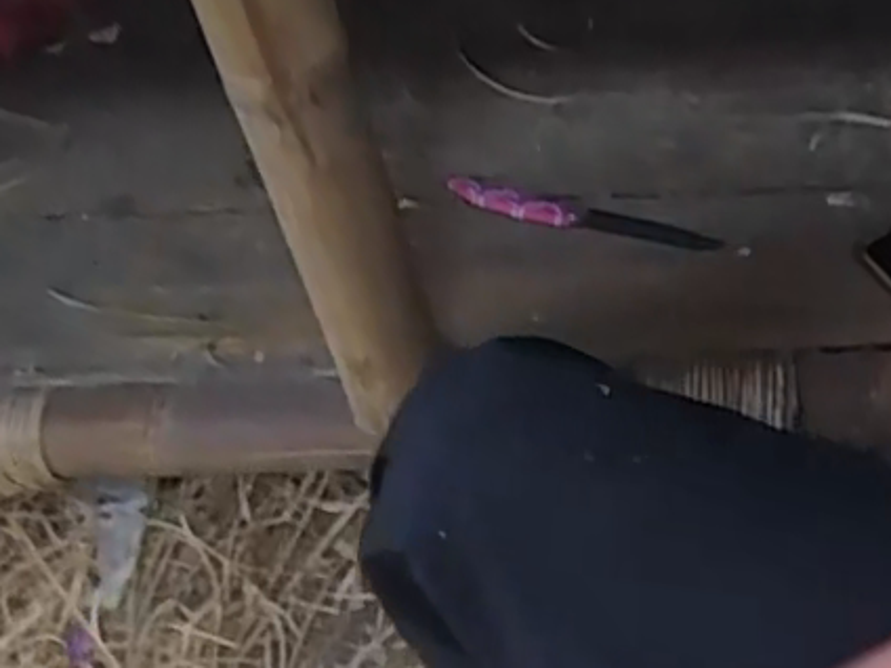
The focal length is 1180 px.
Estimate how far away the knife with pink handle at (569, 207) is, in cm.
79.9
